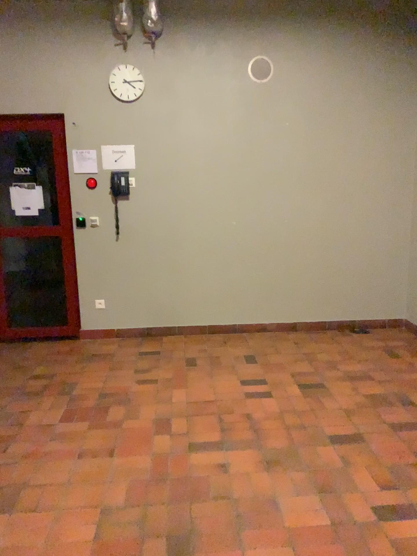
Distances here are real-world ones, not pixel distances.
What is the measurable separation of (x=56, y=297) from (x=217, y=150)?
2142 millimetres

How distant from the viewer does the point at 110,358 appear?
396cm

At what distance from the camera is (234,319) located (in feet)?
15.1

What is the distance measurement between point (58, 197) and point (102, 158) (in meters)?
0.55

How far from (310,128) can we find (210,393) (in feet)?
8.45

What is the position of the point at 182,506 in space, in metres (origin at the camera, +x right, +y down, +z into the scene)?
(-0.12, 1.08, 2.13)

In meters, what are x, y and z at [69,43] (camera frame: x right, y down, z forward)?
(-1.20, -1.98, 4.02)

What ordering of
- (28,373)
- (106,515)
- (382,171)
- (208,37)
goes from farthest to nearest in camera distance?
(382,171) > (208,37) > (28,373) > (106,515)

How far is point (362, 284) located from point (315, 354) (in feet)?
3.47

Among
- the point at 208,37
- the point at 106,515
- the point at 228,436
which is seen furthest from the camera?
the point at 208,37

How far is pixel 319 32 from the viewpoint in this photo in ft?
13.5

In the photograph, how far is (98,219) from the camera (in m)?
4.32

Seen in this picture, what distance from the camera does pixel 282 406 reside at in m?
3.06

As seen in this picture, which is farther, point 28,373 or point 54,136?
point 54,136

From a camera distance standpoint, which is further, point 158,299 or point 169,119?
point 158,299

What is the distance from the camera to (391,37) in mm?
4180

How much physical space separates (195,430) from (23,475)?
970mm

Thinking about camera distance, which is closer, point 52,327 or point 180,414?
point 180,414

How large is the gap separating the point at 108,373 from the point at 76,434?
90 cm

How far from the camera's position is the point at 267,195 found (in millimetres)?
4375

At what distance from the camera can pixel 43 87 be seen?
13.4 ft

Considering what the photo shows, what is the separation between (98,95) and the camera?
13.5ft

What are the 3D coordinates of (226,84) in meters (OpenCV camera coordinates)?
(0.16, -1.68, 4.16)
